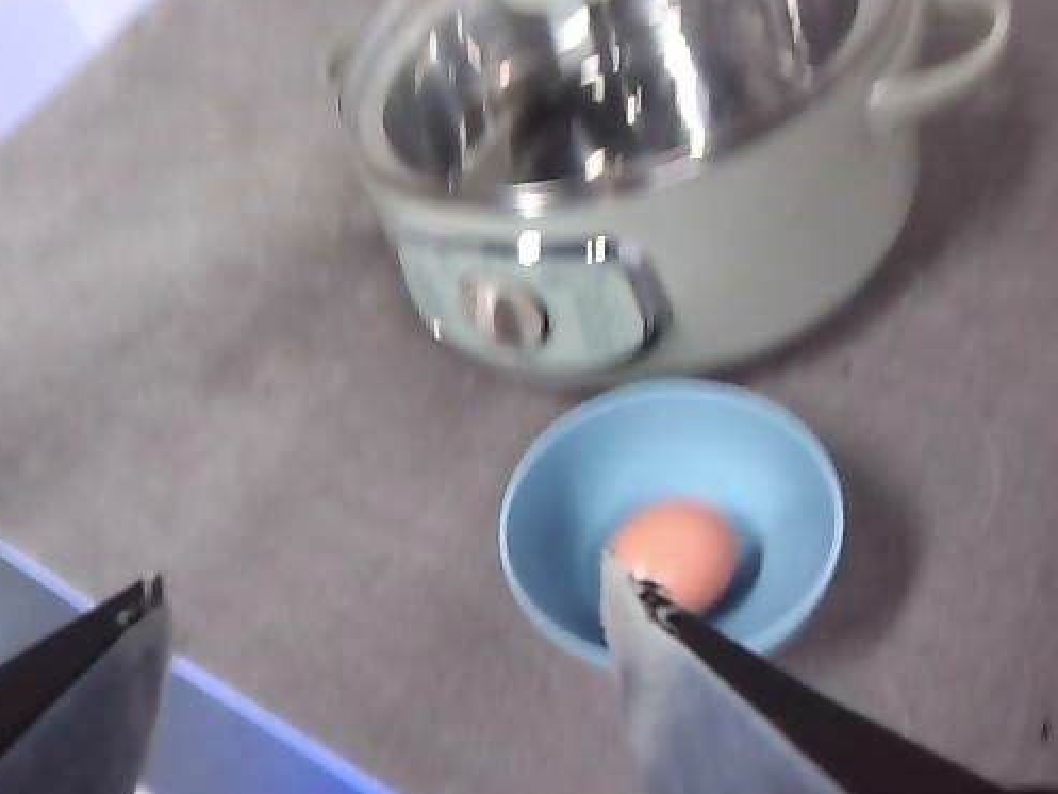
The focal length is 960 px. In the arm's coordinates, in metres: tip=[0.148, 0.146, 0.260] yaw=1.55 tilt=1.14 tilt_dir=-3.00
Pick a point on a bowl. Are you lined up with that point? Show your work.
Bowl: at (648, 443)
Where the gripper would land, going straight down: below the picture
Error right in the picture ≈ 0.039 m
Error up in the picture ≈ 0.189 m
Picture right, in the arm's axes = (cos(yaw), sin(yaw)) = (cos(1.55), sin(1.55)) = (0.021, 1.000)
Picture up, in the arm's axes = (-sin(yaw), cos(yaw)) = (-1.000, 0.021)
Move = error right × picture right + error up × picture up = 0.039 × (0.021, 1.000) + 0.189 × (-1.000, 0.021) = (-0.188, 0.043) m
Goal = tip + move = (0.148, 0.146) + (-0.188, 0.043) = (-0.040, 0.189) m
Length of the move = √((-0.188)² + 0.043²) = 0.193 m
Lined up (within 0.02 m)? 0.193 ≥ 0.02, so no
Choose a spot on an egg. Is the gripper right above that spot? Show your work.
Egg: at (678, 543)
Where the gripper would land, going straight down: below the picture
Error right in the picture ≈ 0.041 m
Error up in the picture ≈ 0.135 m
Picture right, in the arm's axes = (cos(yaw), sin(yaw)) = (cos(1.55), sin(1.55)) = (0.021, 1.000)
Picture up, in the arm's axes = (-sin(yaw), cos(yaw)) = (-1.000, 0.021)
Move = error right × picture right + error up × picture up = 0.041 × (0.021, 1.000) + 0.135 × (-1.000, 0.021) = (-0.134, 0.044) m
Goal = tip + move = (0.148, 0.146) + (-0.134, 0.044) = (0.014, 0.190) m
Length of the move = √((-0.134)² + 0.044²) = 0.141 m
Lined up (within 0.02 m)? 0.141 ≥ 0.02, so no
